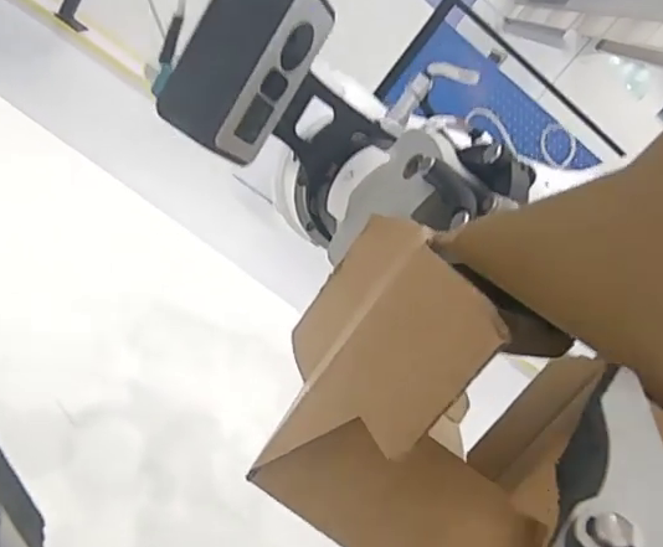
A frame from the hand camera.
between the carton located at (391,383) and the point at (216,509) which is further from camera It would be the point at (216,509).
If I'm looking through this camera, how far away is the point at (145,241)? About 59.8 centimetres.
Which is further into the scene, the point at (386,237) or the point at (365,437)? The point at (386,237), by depth.
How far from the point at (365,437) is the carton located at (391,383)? Close to 2.3 centimetres.
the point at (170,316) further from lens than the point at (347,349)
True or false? True
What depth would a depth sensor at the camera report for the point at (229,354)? The depth is 54.9 centimetres.
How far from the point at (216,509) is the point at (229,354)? 17.9 centimetres
